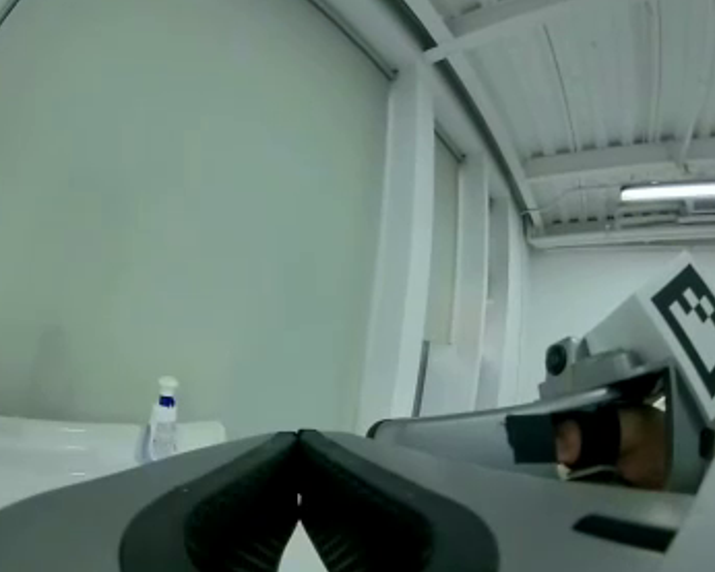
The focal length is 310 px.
**Find the distance between the surface at x=468, y=153 and the camera. Give it in cm. Round it. Answer in JSON.**
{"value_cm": 241}

**Along the viewing direction, how far away is the surface at x=437, y=399 in cm? Round it. Answer in JSON.**
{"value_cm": 215}

**The surface at x=449, y=372 is how far from the camera in cm? Round it. Answer in JSON.**
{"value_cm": 215}

**Checking: how far is the surface at x=280, y=21 from my camera right now in cm? Round it. Answer in JSON.**
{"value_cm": 99}

**So how far is the surface at x=255, y=286 from the surface at x=468, y=153 in cm? Round it. Answer in JSON.**
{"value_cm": 220}

**the depth at the surface at x=416, y=288 in cm? Round it. Answer in JSON.**
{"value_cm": 141}

**Which one is more in the foreground, the surface at x=323, y=110 or the surface at x=255, y=286? Answer in JSON.**
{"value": "surface at x=255, y=286"}

